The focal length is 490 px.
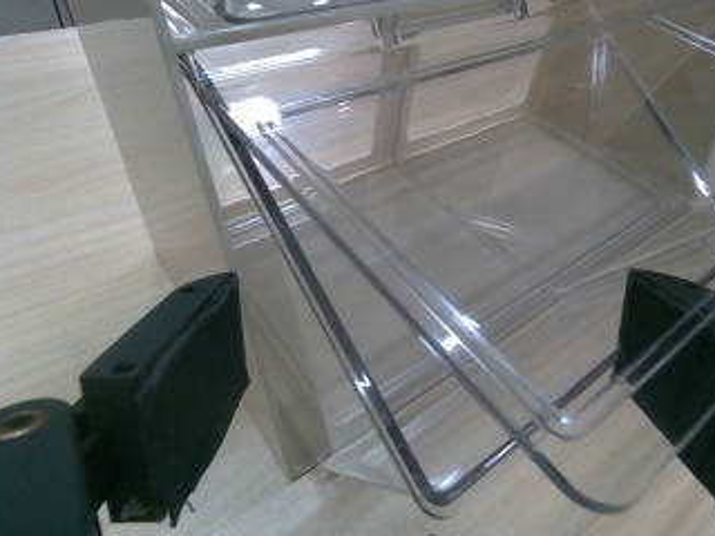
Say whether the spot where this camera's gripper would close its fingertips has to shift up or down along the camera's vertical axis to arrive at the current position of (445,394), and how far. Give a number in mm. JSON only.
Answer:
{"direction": "down", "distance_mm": 40}

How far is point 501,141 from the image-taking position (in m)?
0.297

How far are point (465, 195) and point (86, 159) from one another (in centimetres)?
20.5

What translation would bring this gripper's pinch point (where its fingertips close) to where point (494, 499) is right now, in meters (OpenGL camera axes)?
(0.030, -0.068, -0.043)

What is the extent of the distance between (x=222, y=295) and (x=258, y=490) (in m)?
0.093

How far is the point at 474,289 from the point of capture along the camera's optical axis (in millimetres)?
216

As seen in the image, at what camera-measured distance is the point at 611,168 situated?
0.288m

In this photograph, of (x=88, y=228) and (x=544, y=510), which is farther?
(x=88, y=228)

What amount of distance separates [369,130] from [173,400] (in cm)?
21.8

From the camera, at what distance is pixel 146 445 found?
0.067 metres

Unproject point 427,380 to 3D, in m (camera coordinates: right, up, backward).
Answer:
(0.027, -0.043, -0.185)

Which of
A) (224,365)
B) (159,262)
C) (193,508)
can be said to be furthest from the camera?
(159,262)

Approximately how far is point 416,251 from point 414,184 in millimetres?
50

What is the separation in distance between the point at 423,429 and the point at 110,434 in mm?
124

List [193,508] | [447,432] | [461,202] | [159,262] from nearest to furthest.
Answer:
[193,508]
[447,432]
[159,262]
[461,202]

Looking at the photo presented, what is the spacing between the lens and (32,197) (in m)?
0.243

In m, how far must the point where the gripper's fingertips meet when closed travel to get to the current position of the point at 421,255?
0.117

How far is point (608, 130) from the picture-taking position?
0.969 ft

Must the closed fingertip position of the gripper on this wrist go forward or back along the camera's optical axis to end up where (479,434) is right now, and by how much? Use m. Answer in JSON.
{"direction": "forward", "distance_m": 0.059}

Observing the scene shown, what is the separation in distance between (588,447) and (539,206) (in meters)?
0.133

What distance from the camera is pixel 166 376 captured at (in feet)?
0.232

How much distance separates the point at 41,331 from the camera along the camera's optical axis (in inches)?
7.54

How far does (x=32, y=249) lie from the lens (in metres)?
0.220

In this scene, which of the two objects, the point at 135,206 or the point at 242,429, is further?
the point at 135,206

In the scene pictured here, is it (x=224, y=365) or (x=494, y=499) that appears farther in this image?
(x=494, y=499)

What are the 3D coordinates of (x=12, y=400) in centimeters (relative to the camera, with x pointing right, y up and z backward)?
(-11.9, -4.6, -17.2)

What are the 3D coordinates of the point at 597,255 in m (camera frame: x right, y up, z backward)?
(0.120, 0.006, -0.236)
